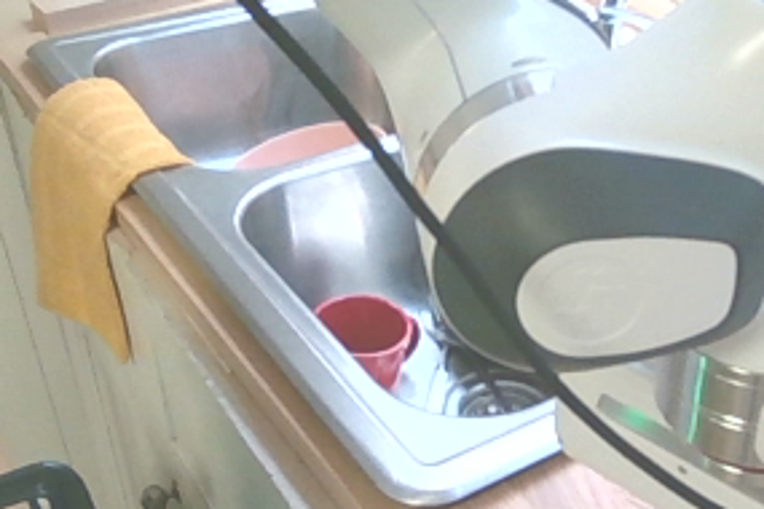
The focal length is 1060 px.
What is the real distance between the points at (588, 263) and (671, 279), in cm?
2.7
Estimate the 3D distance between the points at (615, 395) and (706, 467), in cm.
5.2
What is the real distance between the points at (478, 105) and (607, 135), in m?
0.050
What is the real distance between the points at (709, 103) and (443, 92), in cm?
10.0
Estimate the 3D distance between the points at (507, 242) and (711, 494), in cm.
19.4
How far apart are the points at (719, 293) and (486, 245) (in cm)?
7.6
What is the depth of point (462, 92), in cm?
36.8
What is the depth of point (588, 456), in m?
0.511
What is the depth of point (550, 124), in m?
0.326
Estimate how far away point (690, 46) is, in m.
0.326
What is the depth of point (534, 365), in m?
0.355
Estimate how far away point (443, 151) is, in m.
0.352
